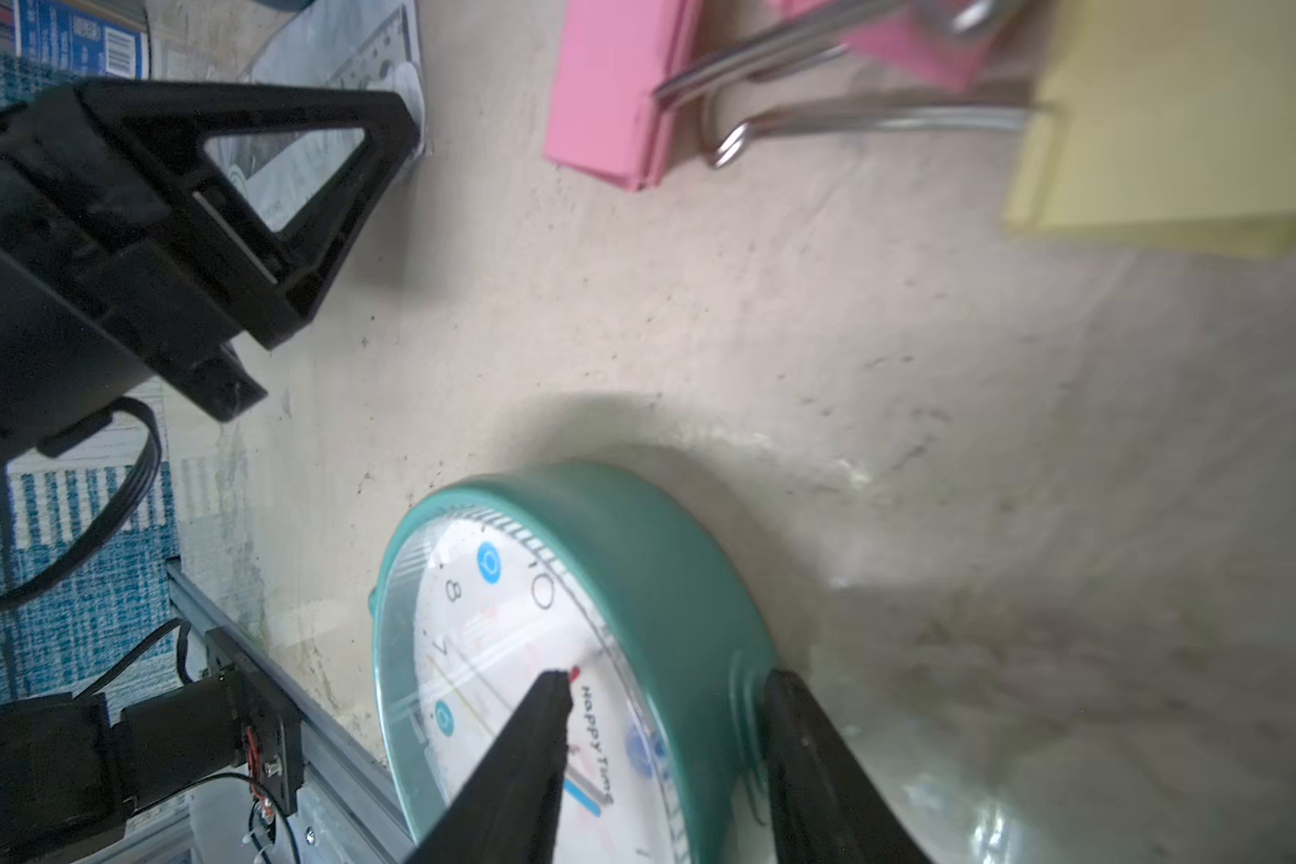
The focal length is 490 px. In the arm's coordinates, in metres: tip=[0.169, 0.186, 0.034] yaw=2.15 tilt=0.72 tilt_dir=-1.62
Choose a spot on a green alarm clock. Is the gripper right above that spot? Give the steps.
Green alarm clock: pixel (622, 559)
Where the gripper would land: (673, 705)
Gap right in the image ≈ -0.012 m
Gap up in the image ≈ 0.026 m
Image right, in the arm's axes = (cos(yaw), sin(yaw)) = (cos(2.15), sin(2.15)) = (-0.547, 0.837)
Image up, in the arm's axes = (-sin(yaw), cos(yaw)) = (-0.837, -0.547)
Move = gap right × image right + gap up × image up = -0.012 × (-0.547, 0.837) + 0.026 × (-0.837, -0.547) = (-0.015, -0.024) m
Goal = tip + move = (0.169, 0.186) + (-0.015, -0.024) = (0.154, 0.162) m
Length of the move = √((-0.015)² + (-0.024)²) = 0.028 m
Lined up (within 0.02 m)? 0.028 ≥ 0.02, so no
